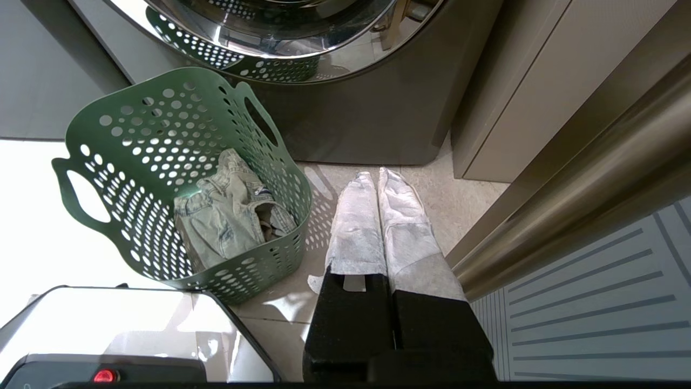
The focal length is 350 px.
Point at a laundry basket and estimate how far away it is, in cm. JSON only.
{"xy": [149, 135], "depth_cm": 69.4}
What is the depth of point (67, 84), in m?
0.727
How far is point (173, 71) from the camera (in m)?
0.607
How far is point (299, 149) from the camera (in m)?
0.828
